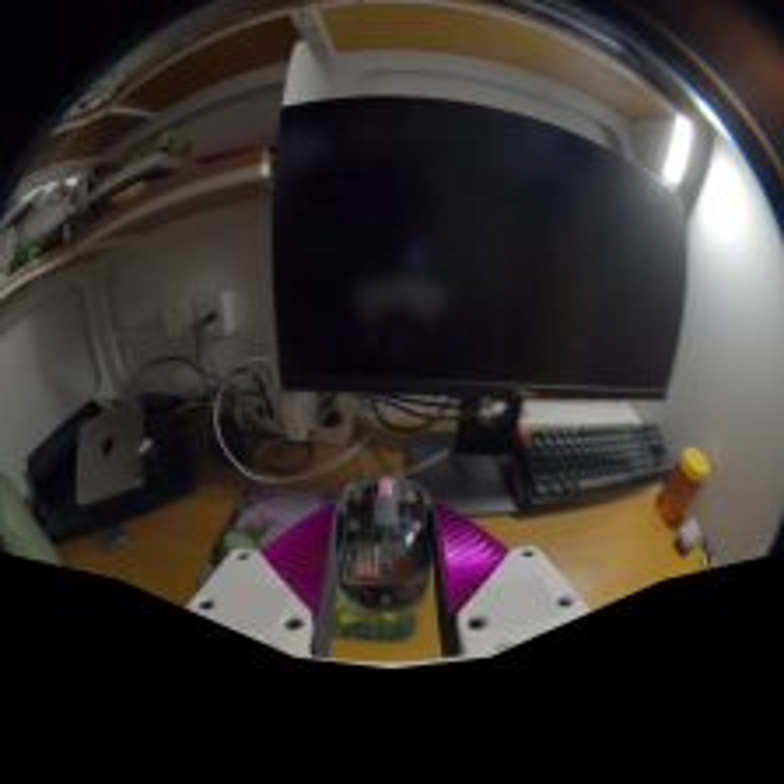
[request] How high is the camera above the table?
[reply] around 345 millimeters
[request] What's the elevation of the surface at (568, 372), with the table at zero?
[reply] around 213 millimeters
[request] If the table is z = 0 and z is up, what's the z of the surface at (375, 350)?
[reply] around 227 millimeters
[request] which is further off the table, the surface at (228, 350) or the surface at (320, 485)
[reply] the surface at (228, 350)
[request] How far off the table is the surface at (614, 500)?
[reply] around 0 millimeters
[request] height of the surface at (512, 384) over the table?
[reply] around 195 millimeters
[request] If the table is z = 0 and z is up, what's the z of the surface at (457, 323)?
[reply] around 259 millimeters
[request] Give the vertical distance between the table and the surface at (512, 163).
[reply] around 437 millimeters
